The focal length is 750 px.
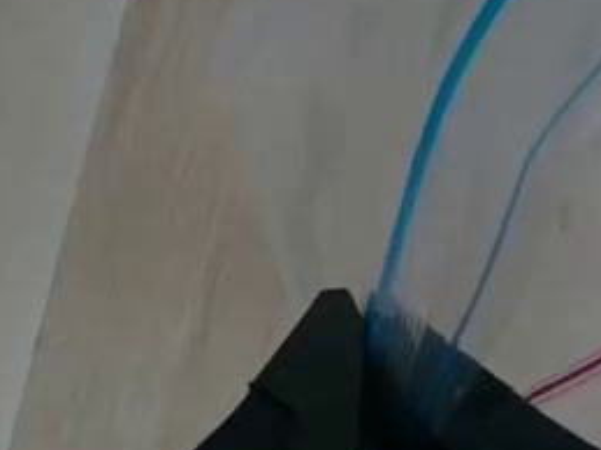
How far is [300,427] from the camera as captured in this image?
0.067m

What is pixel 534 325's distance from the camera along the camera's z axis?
0.782 ft

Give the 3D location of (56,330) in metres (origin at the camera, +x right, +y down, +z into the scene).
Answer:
(-0.073, 0.031, 0.223)

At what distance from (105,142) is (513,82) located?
12.4 centimetres

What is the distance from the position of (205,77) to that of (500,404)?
16.6 cm

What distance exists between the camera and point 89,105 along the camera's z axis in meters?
0.216

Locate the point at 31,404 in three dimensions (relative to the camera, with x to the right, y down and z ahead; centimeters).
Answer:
(-8.1, 5.4, 22.4)

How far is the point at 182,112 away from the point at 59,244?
0.174ft

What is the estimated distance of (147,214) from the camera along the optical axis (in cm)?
22.2

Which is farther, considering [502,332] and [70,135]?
[502,332]

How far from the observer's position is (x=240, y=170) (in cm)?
22.3

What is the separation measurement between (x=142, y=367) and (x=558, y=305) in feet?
0.425

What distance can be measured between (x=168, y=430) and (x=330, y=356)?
0.160 metres

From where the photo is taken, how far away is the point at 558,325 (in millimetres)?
239

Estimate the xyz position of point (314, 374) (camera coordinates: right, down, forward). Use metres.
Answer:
(0.001, 0.015, 0.079)

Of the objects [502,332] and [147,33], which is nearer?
[147,33]

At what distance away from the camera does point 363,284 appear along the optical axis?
0.231 meters

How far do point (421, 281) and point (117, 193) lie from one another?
0.313 ft

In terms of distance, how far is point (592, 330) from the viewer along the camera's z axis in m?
0.241

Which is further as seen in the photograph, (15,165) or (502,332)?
(502,332)

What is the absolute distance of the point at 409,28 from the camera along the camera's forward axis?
8.81 inches
